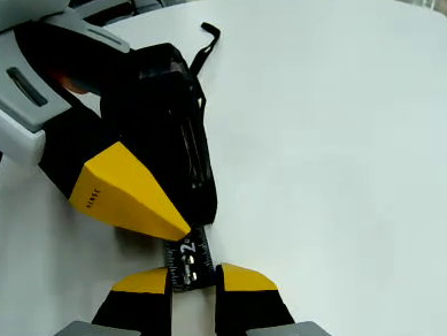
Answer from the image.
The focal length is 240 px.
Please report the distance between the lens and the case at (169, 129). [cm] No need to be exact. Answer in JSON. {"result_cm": 11}
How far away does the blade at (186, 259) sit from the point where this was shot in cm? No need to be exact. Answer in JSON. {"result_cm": 12}
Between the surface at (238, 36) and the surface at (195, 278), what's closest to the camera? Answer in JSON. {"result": "surface at (195, 278)"}
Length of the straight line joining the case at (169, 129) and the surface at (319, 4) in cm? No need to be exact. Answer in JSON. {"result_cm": 34}
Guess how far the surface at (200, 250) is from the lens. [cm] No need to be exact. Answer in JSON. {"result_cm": 12}
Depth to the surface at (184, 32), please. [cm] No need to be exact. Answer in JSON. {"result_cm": 29}
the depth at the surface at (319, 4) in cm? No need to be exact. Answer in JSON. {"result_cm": 29}
